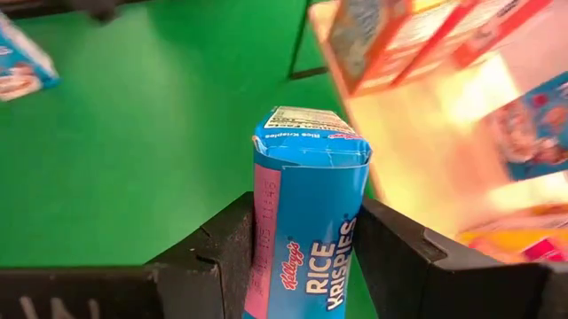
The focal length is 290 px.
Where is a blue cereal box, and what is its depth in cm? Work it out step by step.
Position in the image: (527, 122)
Endpoints: (527, 93), (546, 174)
Apparent size = √((546 − 527)² + (174 − 93)²) = 83 px
True size ≈ 7.3 cm
Depth = focal length × true size / apparent size = 290 × 7.3 / 83 = 25.5 cm
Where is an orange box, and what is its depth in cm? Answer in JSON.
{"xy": [382, 30], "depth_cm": 20.5}
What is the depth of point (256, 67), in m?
0.453
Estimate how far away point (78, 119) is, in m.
0.399
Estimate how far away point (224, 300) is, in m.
0.063
